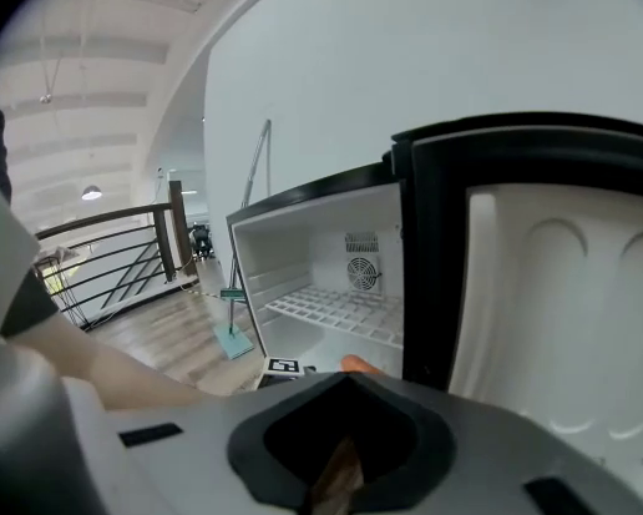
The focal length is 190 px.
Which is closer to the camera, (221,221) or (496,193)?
(496,193)

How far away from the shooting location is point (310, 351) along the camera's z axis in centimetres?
53.1

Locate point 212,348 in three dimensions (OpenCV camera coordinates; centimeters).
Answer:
(-48.9, 38.3, 73.1)

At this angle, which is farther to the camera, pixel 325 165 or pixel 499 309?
pixel 325 165

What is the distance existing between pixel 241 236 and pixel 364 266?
0.280m

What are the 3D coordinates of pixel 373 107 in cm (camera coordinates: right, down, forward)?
(14.7, -48.1, 51.0)

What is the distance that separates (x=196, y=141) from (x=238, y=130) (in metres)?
4.032

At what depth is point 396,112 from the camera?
1.546 feet

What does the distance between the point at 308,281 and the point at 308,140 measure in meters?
0.532

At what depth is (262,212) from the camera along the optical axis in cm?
30.4

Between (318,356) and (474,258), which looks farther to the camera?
(318,356)

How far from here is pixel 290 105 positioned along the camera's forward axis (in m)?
0.693

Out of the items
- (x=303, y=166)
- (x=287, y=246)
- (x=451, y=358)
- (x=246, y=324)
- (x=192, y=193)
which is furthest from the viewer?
(x=192, y=193)

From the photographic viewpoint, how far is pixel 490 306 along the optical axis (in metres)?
0.076

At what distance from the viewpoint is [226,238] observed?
1.179 m

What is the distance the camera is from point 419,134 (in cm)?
9.6

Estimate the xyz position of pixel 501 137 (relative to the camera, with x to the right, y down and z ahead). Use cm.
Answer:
(8.7, -6.4, 6.2)

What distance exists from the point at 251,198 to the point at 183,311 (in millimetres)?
1014

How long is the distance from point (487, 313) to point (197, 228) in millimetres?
6423

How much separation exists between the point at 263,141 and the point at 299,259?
61.5 centimetres

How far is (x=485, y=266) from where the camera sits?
7.7cm

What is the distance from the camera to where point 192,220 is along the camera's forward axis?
16.131ft

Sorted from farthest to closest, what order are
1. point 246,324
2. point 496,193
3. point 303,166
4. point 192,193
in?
point 192,193 → point 246,324 → point 303,166 → point 496,193
